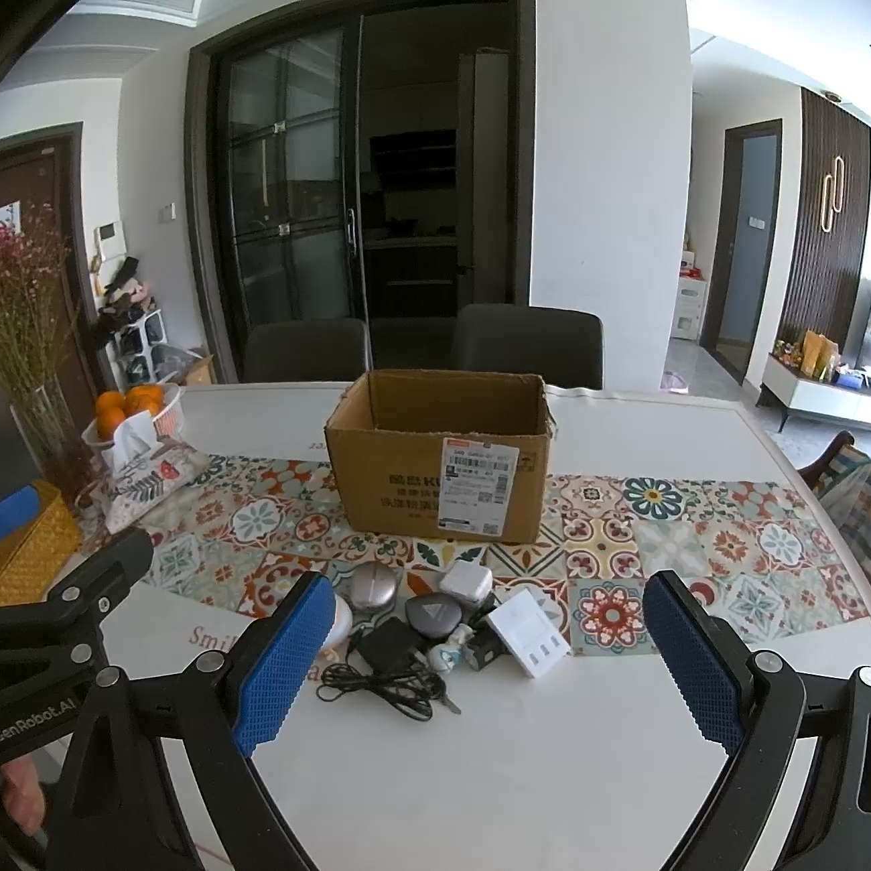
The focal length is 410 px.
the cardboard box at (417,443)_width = 236 millimeters
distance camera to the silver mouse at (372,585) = 406 millimeters
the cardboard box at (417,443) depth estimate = 415 millimeters
